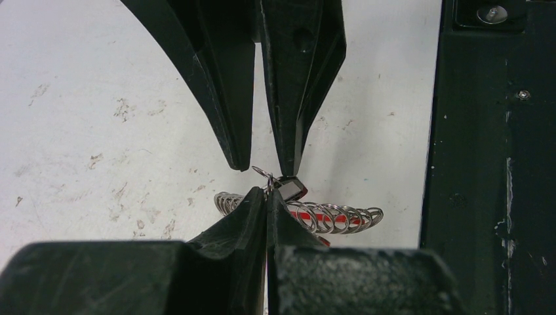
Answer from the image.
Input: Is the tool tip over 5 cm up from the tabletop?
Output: yes
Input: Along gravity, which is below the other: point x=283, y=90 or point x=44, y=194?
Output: point x=44, y=194
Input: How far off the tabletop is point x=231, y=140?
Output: 14 cm
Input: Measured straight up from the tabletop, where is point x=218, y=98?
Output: 16 cm
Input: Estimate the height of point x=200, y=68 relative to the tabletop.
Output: 17 cm
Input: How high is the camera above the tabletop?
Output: 26 cm
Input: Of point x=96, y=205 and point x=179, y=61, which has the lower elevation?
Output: point x=96, y=205
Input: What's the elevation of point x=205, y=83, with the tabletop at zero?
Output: 17 cm
